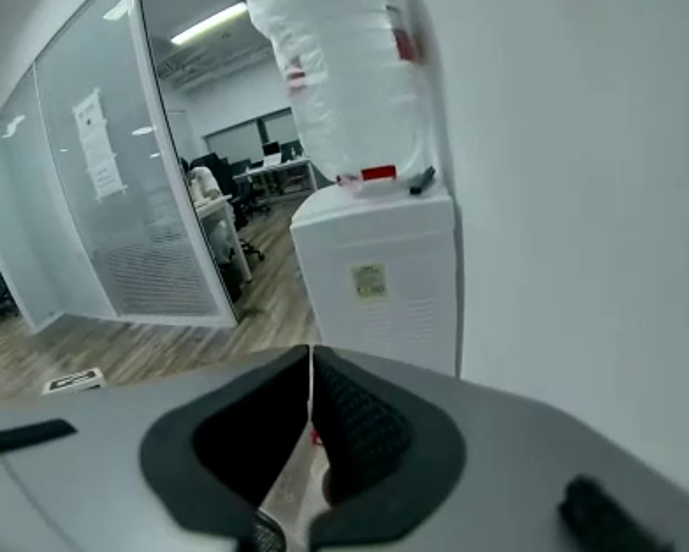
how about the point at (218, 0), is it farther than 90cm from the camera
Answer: Yes.
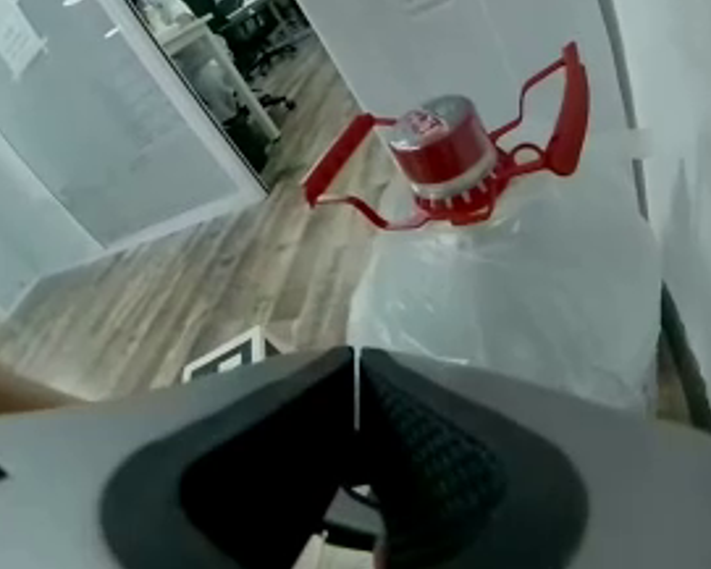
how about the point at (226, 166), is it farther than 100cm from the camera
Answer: Yes.
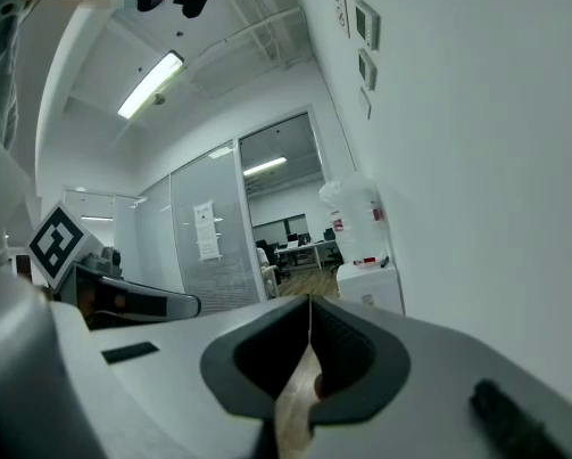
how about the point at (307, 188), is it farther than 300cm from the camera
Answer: Yes.
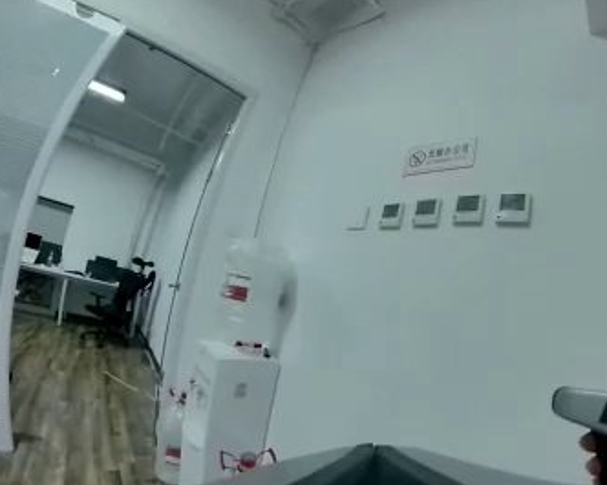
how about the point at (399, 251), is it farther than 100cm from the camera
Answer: No.
